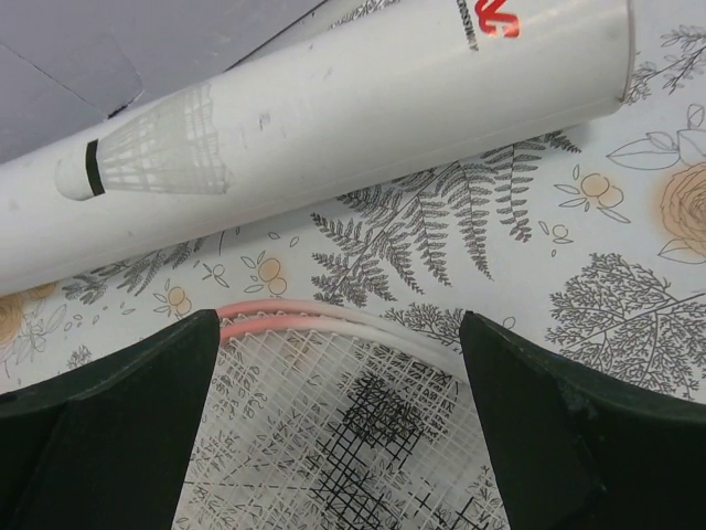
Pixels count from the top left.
From the viewpoint of this photo, the tube near (386, 99) is 0.153 m away.
From the viewpoint of this photo, the surface at (354, 369) is 0.199 m away.
From the viewpoint of this photo, the surface at (252, 295) is 0.224 m away.
From the viewpoint of this photo, the surface at (514, 201) is 0.192 m away.
From the viewpoint of this photo, the surface at (602, 466) is 0.070 m away.
From the viewpoint of this photo, the surface at (261, 442) is 0.208 m away.
The surface at (556, 144) lies at roughly 0.191 m from the camera.
Seen from the camera, the surface at (587, 316) lies at a depth of 0.176 m.
